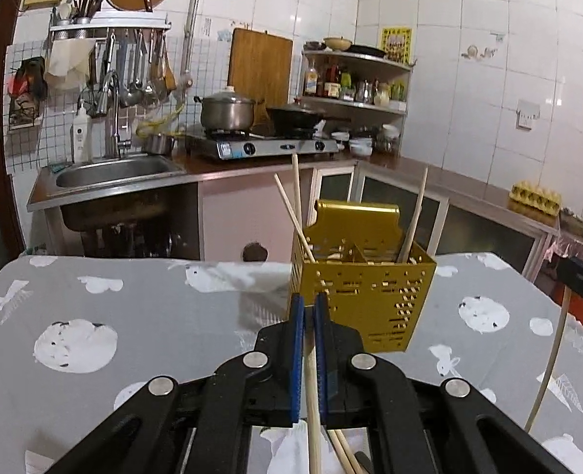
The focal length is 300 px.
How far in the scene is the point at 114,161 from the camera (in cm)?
109.7

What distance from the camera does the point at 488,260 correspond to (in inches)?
23.29

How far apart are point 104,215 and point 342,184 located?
3.815ft

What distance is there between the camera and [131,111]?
1.190m

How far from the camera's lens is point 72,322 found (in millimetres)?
310

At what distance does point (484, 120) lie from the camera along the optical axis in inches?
57.52

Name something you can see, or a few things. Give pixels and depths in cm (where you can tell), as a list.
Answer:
- pale chopstick [314,445]
- worktop [137,308]: 36.8 cm
- yellow utensil holder [365,293]: 30.8 cm

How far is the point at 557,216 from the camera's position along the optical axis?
3.489 ft

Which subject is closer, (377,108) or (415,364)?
(415,364)

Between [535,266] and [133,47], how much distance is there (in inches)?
80.21

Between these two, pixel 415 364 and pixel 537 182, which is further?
pixel 537 182

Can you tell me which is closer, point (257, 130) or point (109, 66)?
point (109, 66)

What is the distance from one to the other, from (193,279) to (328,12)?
2.128 m

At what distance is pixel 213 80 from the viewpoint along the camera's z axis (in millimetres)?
1440

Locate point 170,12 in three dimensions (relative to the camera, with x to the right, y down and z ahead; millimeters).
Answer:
(-623, -1100, 1107)

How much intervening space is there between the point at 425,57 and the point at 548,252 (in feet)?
4.779

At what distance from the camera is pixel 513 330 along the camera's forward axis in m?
0.378

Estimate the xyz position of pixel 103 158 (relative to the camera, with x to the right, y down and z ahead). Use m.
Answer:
(-0.848, -0.341, 1.138)
